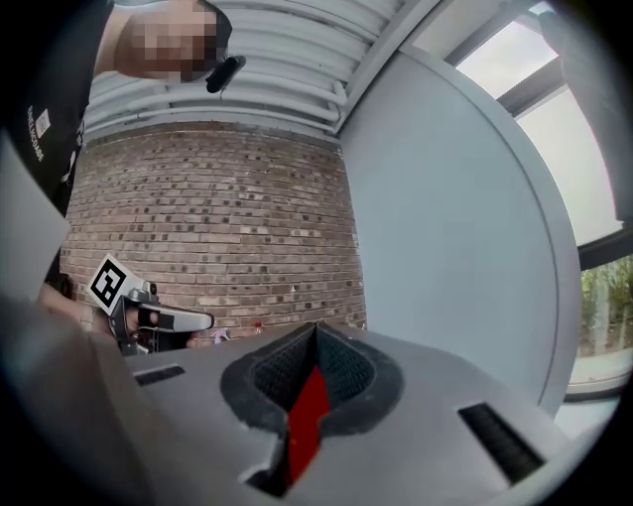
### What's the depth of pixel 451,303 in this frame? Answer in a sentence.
Pixel 451,303 has a depth from the camera of 50.9 cm.

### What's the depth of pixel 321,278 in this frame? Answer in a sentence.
Pixel 321,278 has a depth from the camera of 97.1 cm.

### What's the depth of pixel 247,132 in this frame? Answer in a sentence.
Pixel 247,132 has a depth from the camera of 98.5 cm.

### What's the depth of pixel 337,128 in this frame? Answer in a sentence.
Pixel 337,128 has a depth from the camera of 113.4 cm.

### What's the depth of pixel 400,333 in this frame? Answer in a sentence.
Pixel 400,333 has a depth from the camera of 74.8 cm.

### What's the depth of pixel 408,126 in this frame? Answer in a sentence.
Pixel 408,126 has a depth from the camera of 65.4 cm.

